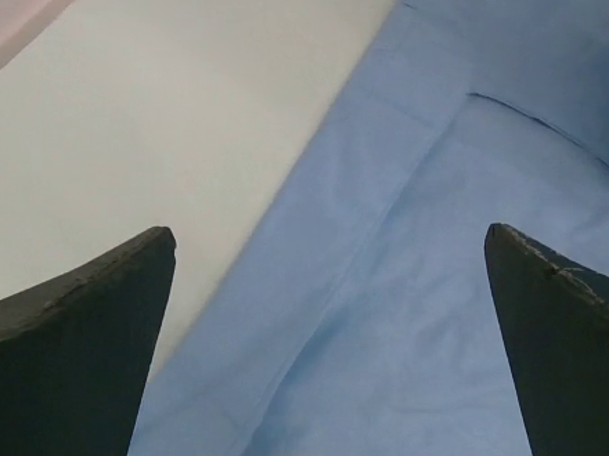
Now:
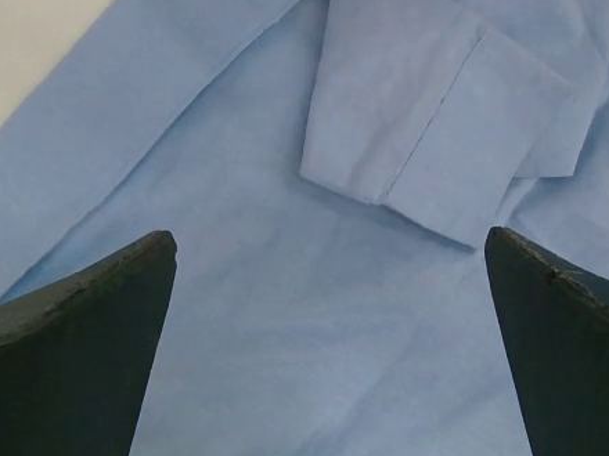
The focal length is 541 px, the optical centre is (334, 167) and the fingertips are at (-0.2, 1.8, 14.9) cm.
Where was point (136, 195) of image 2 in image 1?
[360, 278]
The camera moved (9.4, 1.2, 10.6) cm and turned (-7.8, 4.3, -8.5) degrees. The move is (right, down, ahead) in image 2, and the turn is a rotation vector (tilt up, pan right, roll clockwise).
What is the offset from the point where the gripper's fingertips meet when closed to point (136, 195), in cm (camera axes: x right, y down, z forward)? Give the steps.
In image 1: (360, 278)
Lens distortion: small
Corrected for the turn = (360, 278) rotated by (7.8, -4.3, 8.5) degrees = (308, 203)
Disparity in x = 308 - 136 = 172 px
Pixels from centre = 308 - 334 = -26 px
Depth = (focal length × move right - pixels from centre × move ahead) / disparity = (541 × 9.4 - (-26) × 10.6) / 172 = (5085.4 - (-275.6)) / 172 = 5361 / 172 = 31.2 cm
Right of the camera = (x - centre x) × depth / focal length = (136 - 334) × 31.2 / 541 = -11.4 cm
Down from the camera = (y - centre y) × depth / focal length = (195 - 167) × 31.2 / 541 = 1.6 cm
Offset = (right, down, depth) - fingertips = (-11.4, 1.6, 31.2) - (-0.2, 1.8, 14.9) = (-11.2, -0.2, 16.3) cm
Would the fingertips close on that exact spot? no
